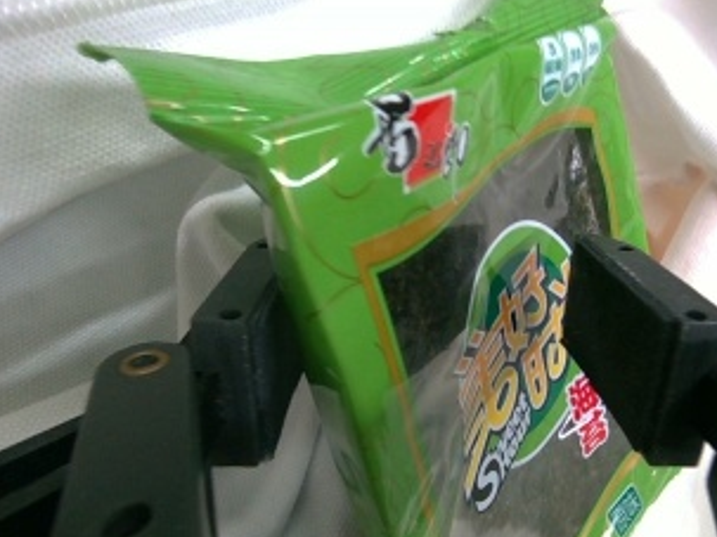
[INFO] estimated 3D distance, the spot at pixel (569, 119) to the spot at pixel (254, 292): 66mm
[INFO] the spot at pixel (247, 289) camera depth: 74mm
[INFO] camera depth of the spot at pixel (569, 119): 94mm
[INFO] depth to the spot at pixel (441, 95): 66mm
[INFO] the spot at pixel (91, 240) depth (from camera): 115mm
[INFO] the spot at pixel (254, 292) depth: 74mm
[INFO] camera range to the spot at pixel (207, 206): 98mm
